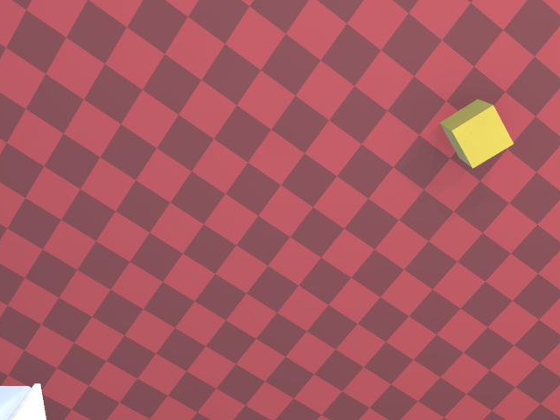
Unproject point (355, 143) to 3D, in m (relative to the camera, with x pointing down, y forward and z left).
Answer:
(-0.038, 0.307, -0.043)

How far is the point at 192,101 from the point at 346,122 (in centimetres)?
8.6

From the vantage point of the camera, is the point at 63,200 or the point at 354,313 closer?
the point at 63,200

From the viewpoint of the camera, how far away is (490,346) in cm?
34.8

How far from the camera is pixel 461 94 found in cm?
29.7

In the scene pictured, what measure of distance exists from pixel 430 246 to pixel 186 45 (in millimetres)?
181

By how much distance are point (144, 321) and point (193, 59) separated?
16.4 cm

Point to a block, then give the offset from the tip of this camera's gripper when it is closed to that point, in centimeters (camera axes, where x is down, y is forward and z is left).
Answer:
[477,133], offset (-6.7, 20.9, -9.7)

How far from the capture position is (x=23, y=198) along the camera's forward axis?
32.0 cm

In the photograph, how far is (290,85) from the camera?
0.30m

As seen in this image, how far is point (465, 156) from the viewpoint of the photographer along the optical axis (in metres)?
0.29

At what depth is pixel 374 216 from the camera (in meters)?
0.32

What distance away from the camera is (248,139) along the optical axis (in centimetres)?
30.7

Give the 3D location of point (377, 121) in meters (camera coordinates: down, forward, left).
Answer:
(-0.050, 0.302, -0.055)

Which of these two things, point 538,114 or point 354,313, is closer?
point 538,114

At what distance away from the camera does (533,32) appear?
0.29 m

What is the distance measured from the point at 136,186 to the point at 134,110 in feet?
0.14

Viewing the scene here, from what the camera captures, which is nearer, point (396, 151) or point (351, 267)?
point (396, 151)
